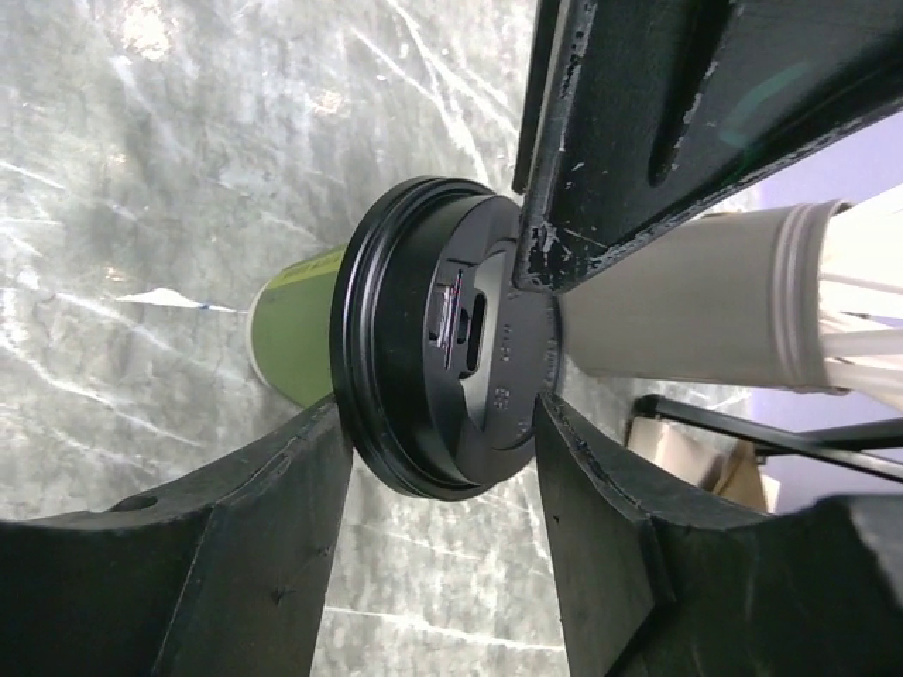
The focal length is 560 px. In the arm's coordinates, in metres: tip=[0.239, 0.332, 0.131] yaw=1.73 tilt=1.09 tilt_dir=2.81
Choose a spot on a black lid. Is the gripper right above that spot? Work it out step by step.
Black lid: pixel (443, 351)
Going straight down, the gripper lands at: (442, 403)
Gap right in the picture ~ -0.007 m
Gap up in the picture ~ 0.014 m
Picture right, in the arm's axes = (cos(yaw), sin(yaw)) = (cos(1.73), sin(1.73)) = (-0.159, 0.987)
Picture up, in the arm's axes = (-sin(yaw), cos(yaw)) = (-0.987, -0.159)
Move = gap right * picture right + gap up * picture up = -0.007 * (-0.159, 0.987) + 0.014 * (-0.987, -0.159) = (-0.013, -0.009) m
Goal = tip + move = (0.239, 0.332) + (-0.013, -0.009) = (0.226, 0.323) m
Distance to move = sqrt((-0.013)**2 + (-0.009)**2) = 0.016 m
Lined up (within 0.02 m)? 0.016 < 0.02, so yes
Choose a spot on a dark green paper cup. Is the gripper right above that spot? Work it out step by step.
Dark green paper cup: pixel (289, 310)
Going straight down, the gripper lands at: (442, 403)
Gap right in the picture ~ -0.011 m
Gap up in the picture ~ 0.028 m
Picture right, in the arm's axes = (cos(yaw), sin(yaw)) = (cos(1.73), sin(1.73)) = (-0.159, 0.987)
Picture up, in the arm's axes = (-sin(yaw), cos(yaw)) = (-0.987, -0.159)
Move = gap right * picture right + gap up * picture up = -0.011 * (-0.159, 0.987) + 0.028 * (-0.987, -0.159) = (-0.026, -0.015) m
Goal = tip + move = (0.239, 0.332) + (-0.026, -0.015) = (0.213, 0.317) m
Distance to move = sqrt((-0.026)**2 + (-0.015)**2) = 0.030 m
Lined up (within 0.02 m)? 0.030 >= 0.02, so no
